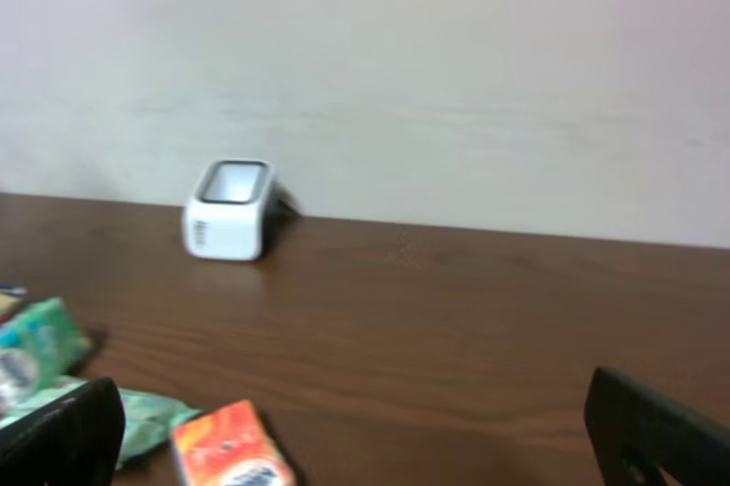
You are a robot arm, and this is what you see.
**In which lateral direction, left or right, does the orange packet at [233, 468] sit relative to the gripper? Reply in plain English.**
For alignment with the orange packet at [233, 468], the direction of travel is left.

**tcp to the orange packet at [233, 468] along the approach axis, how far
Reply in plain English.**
The forward offset of the orange packet at [233, 468] from the gripper's fingertips along the gripper's pointing direction is 4.2 in.

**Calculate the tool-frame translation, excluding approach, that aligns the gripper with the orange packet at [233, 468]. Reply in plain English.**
Aligning the claw with the orange packet at [233, 468] in gripper coordinates takes 2.5 in to the left and 5.6 in down.

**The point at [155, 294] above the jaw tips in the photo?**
Yes.

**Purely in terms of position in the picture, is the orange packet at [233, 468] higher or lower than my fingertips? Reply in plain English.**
The orange packet at [233, 468] is lower in the picture.

